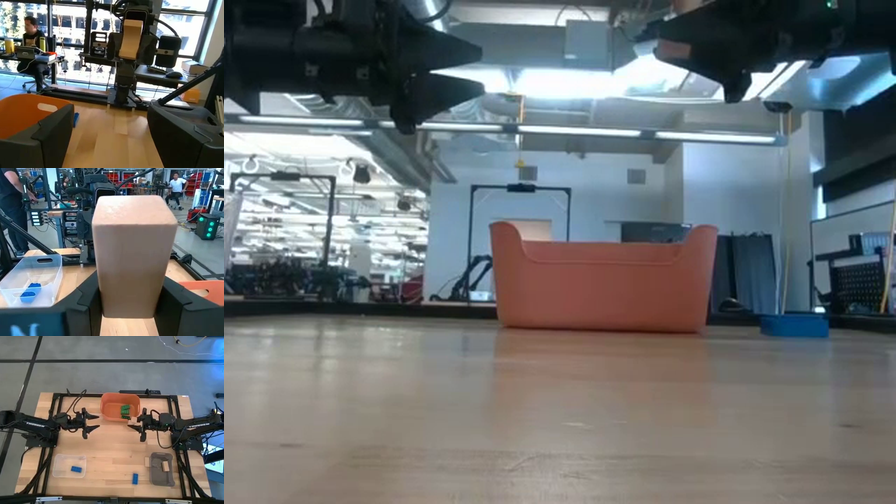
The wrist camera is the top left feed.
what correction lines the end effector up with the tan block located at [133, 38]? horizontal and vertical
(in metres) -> right by 0.059, up by 0.042
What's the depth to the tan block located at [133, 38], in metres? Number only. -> 0.286
